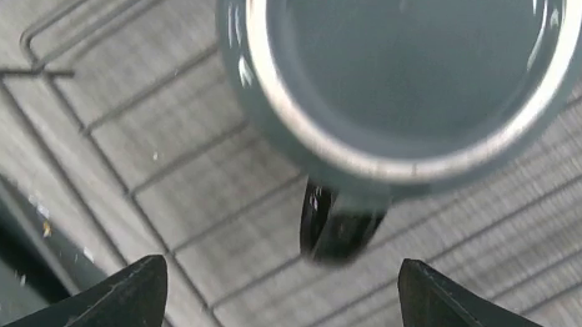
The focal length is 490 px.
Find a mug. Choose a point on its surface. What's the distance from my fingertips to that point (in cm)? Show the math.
Where the fingertips would meet: pixel (279, 267), depth ~ 14.9 cm
Mug: pixel (402, 45), depth ~ 10.3 cm
Forward = object depth - fingertip depth = 10.3 - 14.9 = -4.6 cm
Right of the fingertips ~ 2.7 cm
Down from the fingertips ~ -5.2 cm
Distance = sqrt(forward**2 + right**2 + down**2) = sqrt((-4.6)**2 + 2.7**2 + (-5.2)**2) = 7.4 cm
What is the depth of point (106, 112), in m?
0.213
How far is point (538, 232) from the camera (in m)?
0.229
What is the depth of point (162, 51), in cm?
20.7
